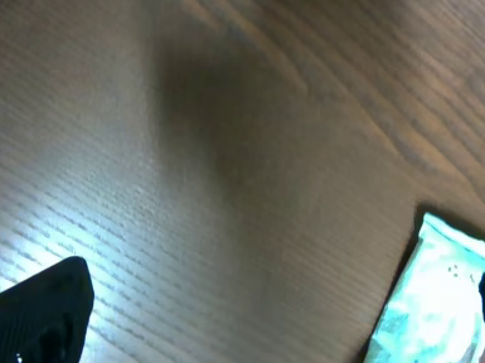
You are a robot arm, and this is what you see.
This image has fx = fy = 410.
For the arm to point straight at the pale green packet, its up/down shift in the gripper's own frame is 0.134 meters down.
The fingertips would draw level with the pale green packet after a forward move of 0.095 meters.
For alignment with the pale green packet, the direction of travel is right.
